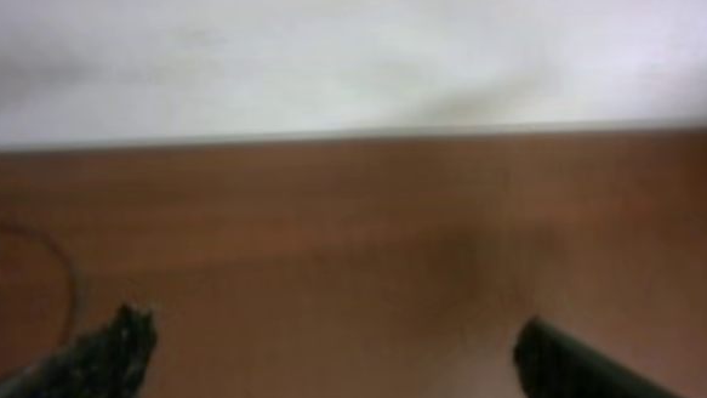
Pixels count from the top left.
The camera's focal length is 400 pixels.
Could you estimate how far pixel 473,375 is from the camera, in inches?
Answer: about 18.0 in
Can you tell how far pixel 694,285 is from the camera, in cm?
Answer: about 58.9 cm
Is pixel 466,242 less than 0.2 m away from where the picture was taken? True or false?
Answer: false
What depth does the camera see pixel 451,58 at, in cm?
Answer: about 42.8 cm
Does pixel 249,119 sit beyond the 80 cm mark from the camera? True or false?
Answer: false
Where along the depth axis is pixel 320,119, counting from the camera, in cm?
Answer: about 48.8 cm
